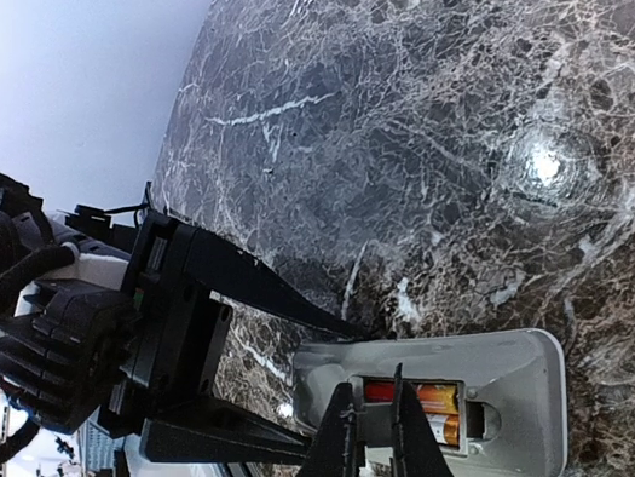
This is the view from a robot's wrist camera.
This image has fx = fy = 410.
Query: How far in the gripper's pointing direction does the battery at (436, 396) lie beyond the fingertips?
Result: 0.014 meters
